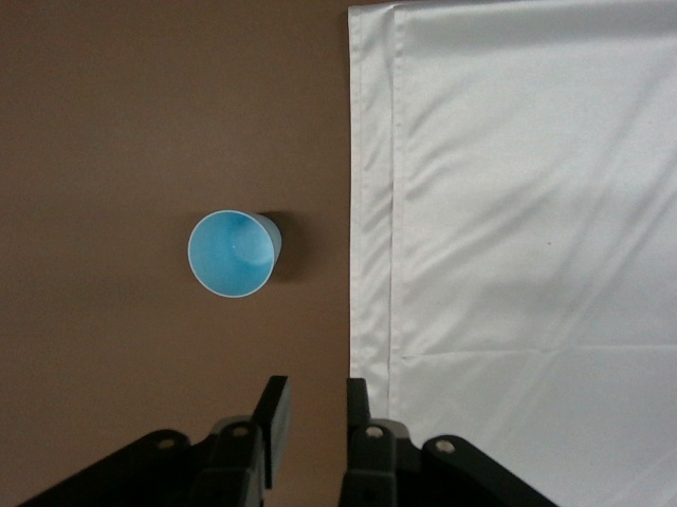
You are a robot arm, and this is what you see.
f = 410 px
How far away is the cloth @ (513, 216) from the hand's fingertips (m)? Answer: 0.326 m.
How much do I need to move up or down, in my own frame, to center the gripper on the blue cup (m)? Answer: Up 0.052 m.
Should the TCP slide left or right to align with the blue cup? Answer: Left.
Advance the TCP 0.4 m along its approach direction: would it remain short of the blue cup? (Y/N) Answer: N.
